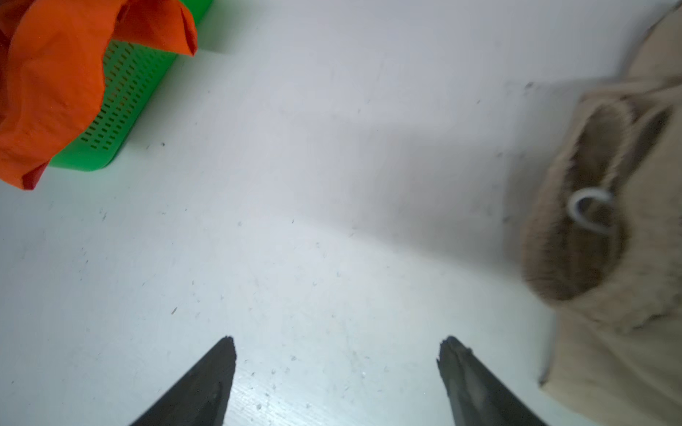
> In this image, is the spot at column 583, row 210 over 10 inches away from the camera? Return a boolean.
False
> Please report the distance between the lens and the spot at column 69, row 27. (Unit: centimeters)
About 20.7 centimeters
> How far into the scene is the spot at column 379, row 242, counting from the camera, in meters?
About 0.228 meters
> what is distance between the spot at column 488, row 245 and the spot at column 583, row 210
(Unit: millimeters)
About 65 millimeters
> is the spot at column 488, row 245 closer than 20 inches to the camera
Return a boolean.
True
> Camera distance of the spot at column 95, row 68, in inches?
About 8.4 inches
